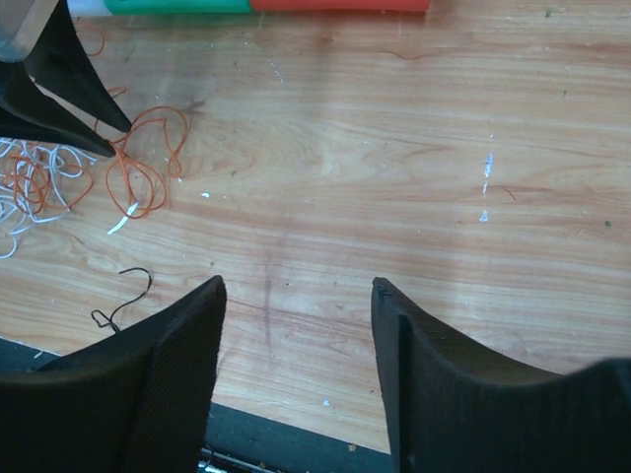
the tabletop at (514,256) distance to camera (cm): 24.4
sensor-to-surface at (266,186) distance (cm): 29.4
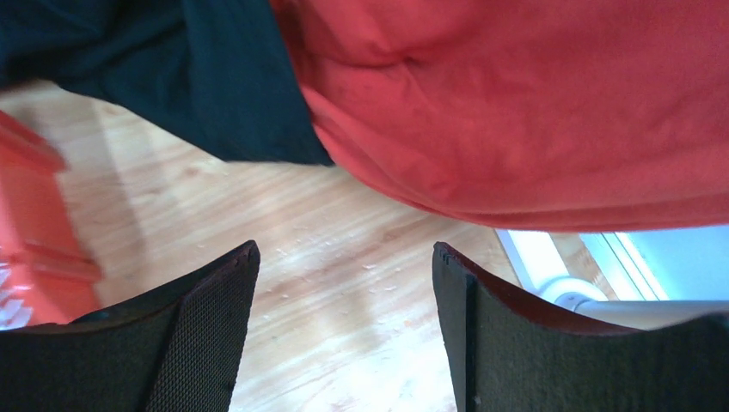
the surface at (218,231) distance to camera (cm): 27.2
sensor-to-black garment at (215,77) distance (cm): 24.0
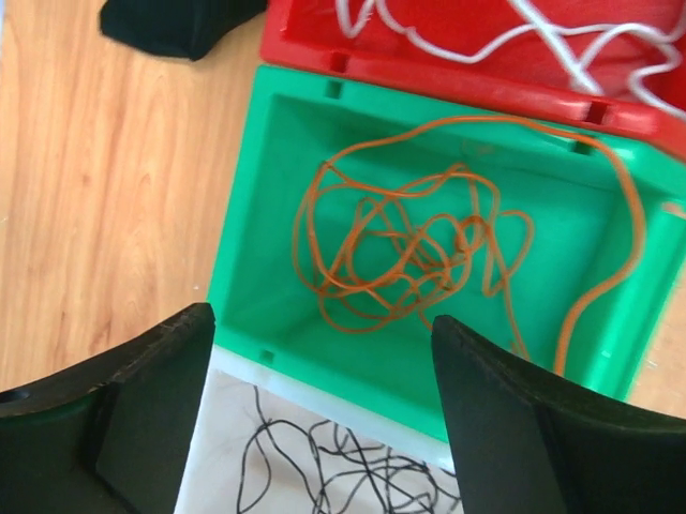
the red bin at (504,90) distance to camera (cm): 15.6
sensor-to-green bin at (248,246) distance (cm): 20.0
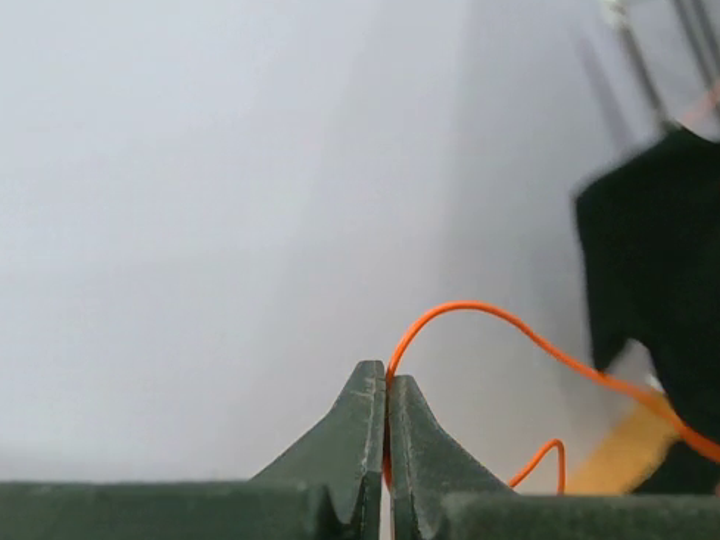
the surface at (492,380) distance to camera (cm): 84.1
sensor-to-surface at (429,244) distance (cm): 77.9
